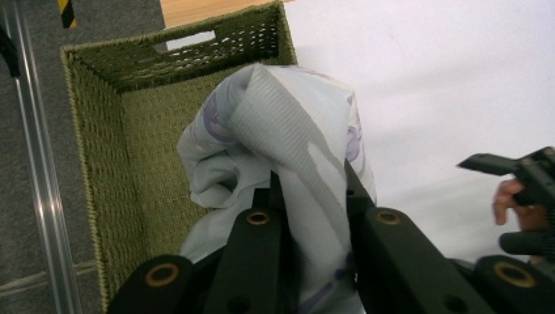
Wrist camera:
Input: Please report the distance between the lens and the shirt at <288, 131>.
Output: 7.1 centimeters, roughly.
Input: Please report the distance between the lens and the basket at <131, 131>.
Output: 41.9 centimeters, roughly.
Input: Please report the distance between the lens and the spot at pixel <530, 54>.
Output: 45.8 centimeters, roughly.
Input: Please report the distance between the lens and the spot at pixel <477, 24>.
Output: 46.0 centimeters, roughly.
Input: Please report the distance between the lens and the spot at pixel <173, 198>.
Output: 41.0 centimeters, roughly.
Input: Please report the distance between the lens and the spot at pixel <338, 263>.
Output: 7.3 centimeters, roughly.
